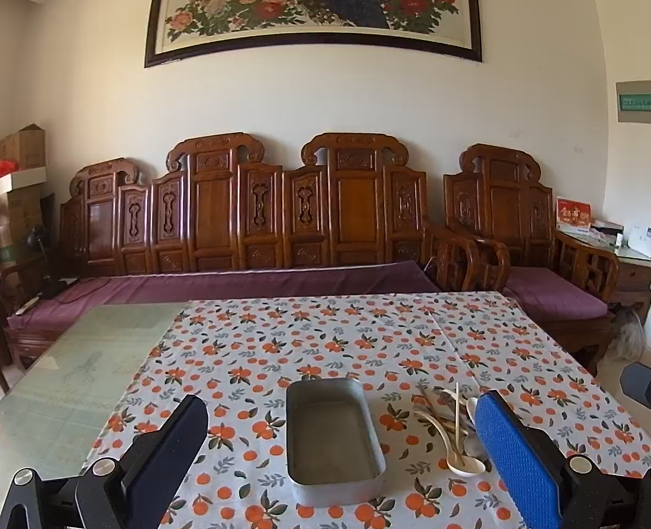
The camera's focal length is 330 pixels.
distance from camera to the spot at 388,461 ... 40.9 centimetres
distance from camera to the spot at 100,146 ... 152.9 centimetres
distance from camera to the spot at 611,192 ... 157.5 centimetres
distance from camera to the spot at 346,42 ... 142.2 centimetres
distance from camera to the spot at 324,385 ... 52.3 centimetres
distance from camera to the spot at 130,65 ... 140.4 centimetres
